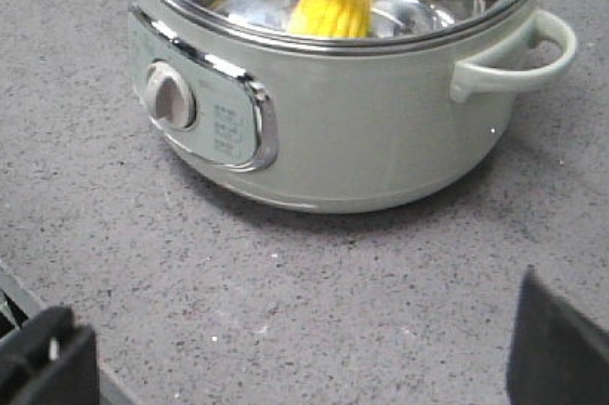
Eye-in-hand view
Q1. pointing line of jaws within 10 mm of the yellow corn @ (334, 6)
Answer yes or no.
A1. No

Q2. Please tell me the depth of the yellow corn @ (334, 6) as seen from the camera.
A2. 452 mm

